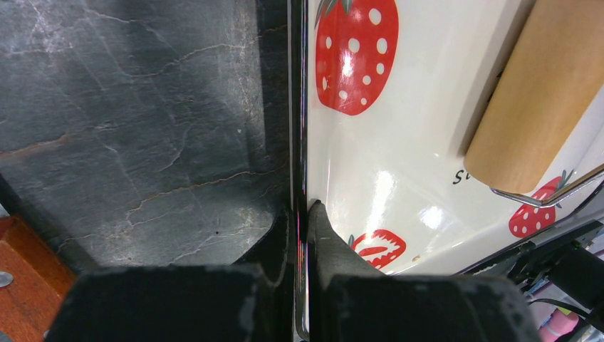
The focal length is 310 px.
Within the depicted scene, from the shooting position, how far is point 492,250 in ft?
1.002

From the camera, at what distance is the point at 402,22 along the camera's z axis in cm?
12.1

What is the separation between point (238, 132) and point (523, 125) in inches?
5.70

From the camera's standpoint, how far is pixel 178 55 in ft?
0.312

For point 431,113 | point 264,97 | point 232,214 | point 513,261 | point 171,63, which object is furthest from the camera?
point 513,261

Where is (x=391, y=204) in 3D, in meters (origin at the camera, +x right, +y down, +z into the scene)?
(0.050, 0.019, 0.185)

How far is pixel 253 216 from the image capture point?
0.474ft

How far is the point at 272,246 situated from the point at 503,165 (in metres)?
0.147

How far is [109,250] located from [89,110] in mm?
58

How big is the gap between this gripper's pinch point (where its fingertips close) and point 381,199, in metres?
0.053

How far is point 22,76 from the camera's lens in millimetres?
81

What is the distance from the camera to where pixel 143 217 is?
0.119 metres

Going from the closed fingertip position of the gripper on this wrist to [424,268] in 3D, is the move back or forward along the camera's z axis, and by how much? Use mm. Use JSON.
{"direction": "forward", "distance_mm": 102}

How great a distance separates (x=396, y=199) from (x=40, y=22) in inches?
6.70

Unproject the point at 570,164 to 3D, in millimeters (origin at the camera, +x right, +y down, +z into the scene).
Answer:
(240, -8, 278)

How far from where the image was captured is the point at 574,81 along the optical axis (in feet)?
0.464

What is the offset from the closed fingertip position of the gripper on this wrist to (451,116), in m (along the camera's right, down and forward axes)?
(0.080, -0.049, 0.018)

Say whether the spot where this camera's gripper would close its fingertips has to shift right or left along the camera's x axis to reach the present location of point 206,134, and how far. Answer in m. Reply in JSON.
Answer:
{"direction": "left", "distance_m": 0.035}

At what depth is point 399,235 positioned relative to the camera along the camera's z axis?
208 mm

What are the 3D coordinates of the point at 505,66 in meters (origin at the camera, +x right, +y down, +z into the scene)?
(0.105, -0.056, 0.163)

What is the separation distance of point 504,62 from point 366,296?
180mm

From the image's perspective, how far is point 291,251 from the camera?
0.091 meters

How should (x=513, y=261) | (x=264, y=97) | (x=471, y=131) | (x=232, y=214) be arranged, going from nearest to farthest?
1. (x=264, y=97)
2. (x=232, y=214)
3. (x=471, y=131)
4. (x=513, y=261)

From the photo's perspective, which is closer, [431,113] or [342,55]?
[342,55]

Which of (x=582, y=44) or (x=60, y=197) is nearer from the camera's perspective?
(x=60, y=197)
